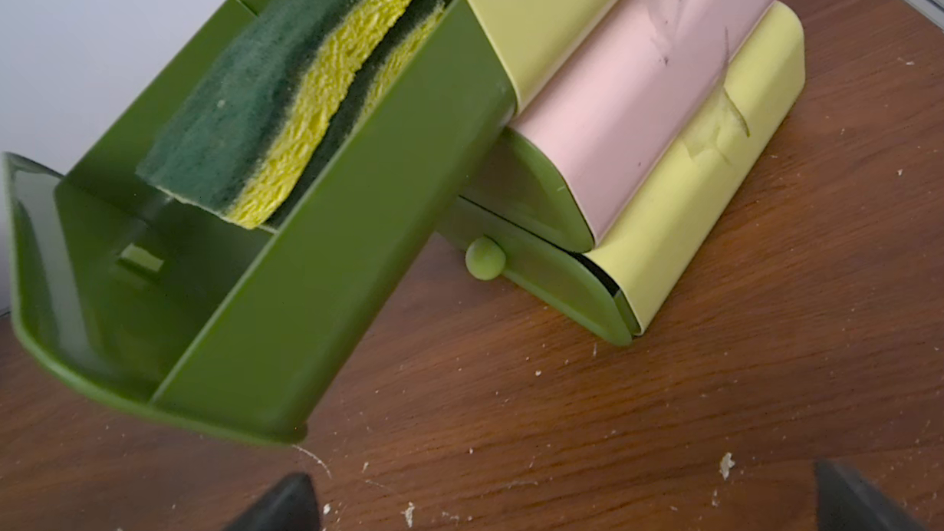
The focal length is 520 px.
So how far away from us is the dark green plastic drawer located at (300, 302) in this picture in centimeters?
About 15 cm.

Q: lateral offset of the dark green plastic drawer located at (300, 302) from the end effector's fingertips. Report lengths in centimeters.
Left 7 cm.

Sideways move to line up with the green-and-yellow scouring sponge located at (267, 95), please. Report lengths in centimeters.
Left 10 cm.

how much further forward from the fingertips to the green-and-yellow scouring sponge located at (267, 95)
Report lengths in centimeters.
About 12 cm.

